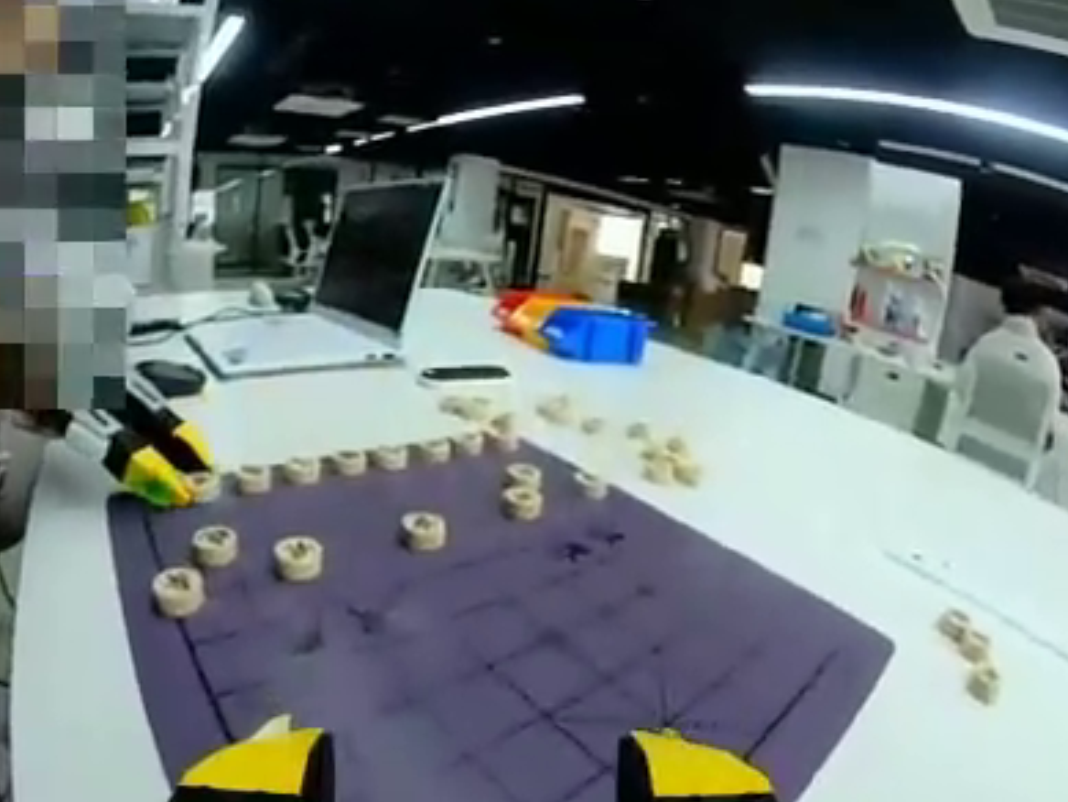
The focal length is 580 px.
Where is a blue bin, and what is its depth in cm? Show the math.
Position in the image: (580, 333)
Edges: (541, 332), (645, 340)
Apparent span = sqrt((645 - 541)**2 + (340 - 332)**2) = 104 px
True span ~ 18.3 cm
Distance = focal length * true span / apparent span = 580 * 18.3 / 104 = 102.1 cm
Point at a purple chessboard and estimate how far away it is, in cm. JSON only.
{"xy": [476, 677], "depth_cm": 24.7}
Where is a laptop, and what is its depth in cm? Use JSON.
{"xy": [380, 245], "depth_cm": 82.0}
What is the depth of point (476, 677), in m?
0.247
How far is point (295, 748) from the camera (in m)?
0.097
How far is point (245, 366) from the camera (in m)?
0.660
